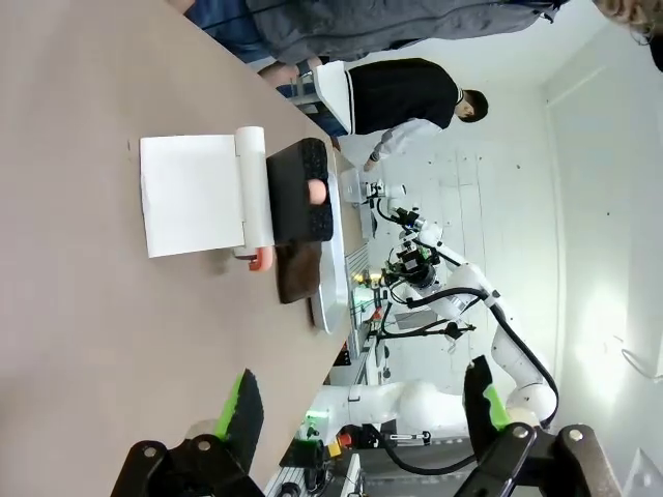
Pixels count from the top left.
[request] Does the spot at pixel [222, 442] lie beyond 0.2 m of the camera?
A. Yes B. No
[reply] B.
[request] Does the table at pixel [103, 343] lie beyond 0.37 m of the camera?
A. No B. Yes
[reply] A.
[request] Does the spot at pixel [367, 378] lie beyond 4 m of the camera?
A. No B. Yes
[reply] A.
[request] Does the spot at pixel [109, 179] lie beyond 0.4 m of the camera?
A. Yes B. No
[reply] B.
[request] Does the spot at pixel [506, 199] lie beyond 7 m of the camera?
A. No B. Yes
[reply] A.
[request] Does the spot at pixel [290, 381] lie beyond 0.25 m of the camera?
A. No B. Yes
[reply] B.
